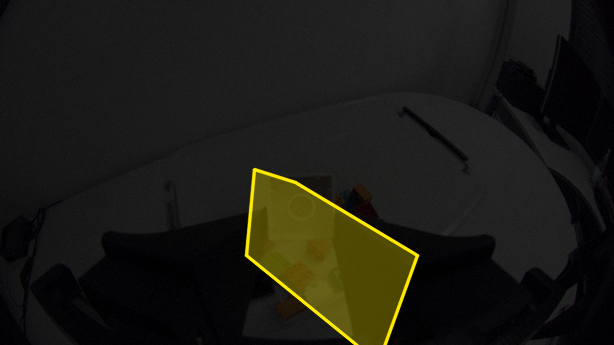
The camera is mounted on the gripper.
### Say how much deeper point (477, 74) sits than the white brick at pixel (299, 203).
86.2 centimeters

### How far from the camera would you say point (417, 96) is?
66.0 centimeters

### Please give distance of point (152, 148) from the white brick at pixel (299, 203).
47.1 centimeters

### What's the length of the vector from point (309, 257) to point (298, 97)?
38.9 centimeters

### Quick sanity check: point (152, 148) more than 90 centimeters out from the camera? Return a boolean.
False

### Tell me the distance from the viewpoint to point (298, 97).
54.0 centimeters

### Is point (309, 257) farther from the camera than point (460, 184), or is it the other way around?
Point (309, 257)

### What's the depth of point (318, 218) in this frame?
10.1 centimeters

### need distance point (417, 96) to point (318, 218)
73.5 centimeters

